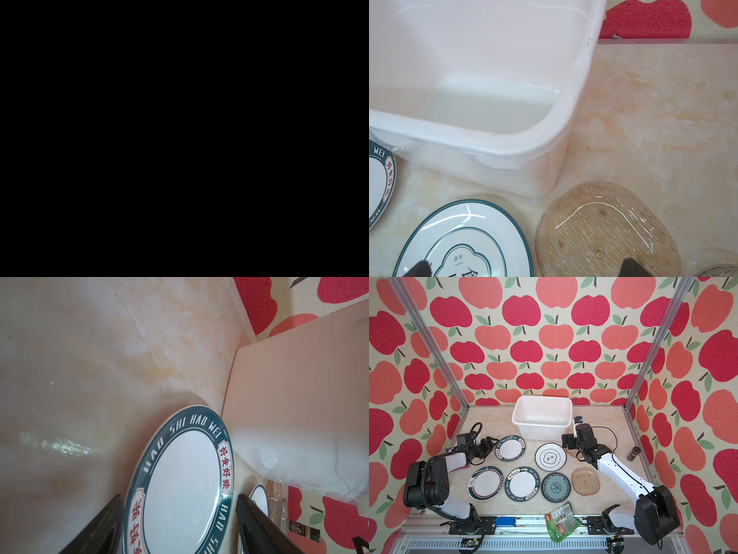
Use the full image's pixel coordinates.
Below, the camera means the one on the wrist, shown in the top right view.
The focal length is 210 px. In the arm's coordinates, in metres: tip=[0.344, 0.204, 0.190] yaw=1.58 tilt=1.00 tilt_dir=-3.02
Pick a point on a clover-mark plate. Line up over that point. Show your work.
Clover-mark plate: at (463, 264)
Going straight down, the gripper lands at: (550, 275)
Error right in the image ≈ -0.113 m
Error up in the image ≈ 0.012 m
Image right, in the arm's axes = (cos(yaw), sin(yaw)) = (cos(1.58), sin(1.58)) = (-0.009, 1.000)
Image up, in the arm's axes = (-sin(yaw), cos(yaw)) = (-1.000, -0.009)
Move = error right · image right + error up · image up = -0.113 · (-0.009, 1.000) + 0.012 · (-1.000, -0.009) = (-0.011, -0.113) m
Target = tip + move = (0.344, 0.204) + (-0.011, -0.113) = (0.333, 0.091) m
Length of the move = √((-0.011)² + (-0.113)²) = 0.114 m
Lined up already (within 0.02 m)? 0.114 ≥ 0.02, so no
